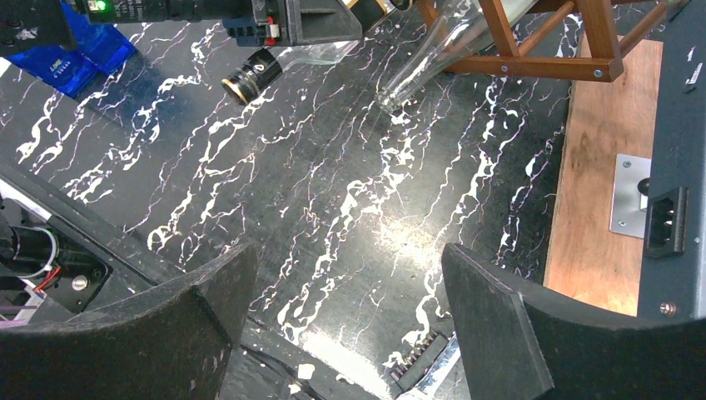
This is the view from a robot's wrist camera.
- depth to the spot at (237,363): 436 mm
- Euclidean distance the spot at (504,39) to the spot at (405,314): 327 mm
- the spot at (678,160)–the spot at (268,134) distance: 434 mm
- distance between the spot at (461,331) and the spot at (336,110): 419 mm
- distance from camera to the spot at (461,331): 122 mm
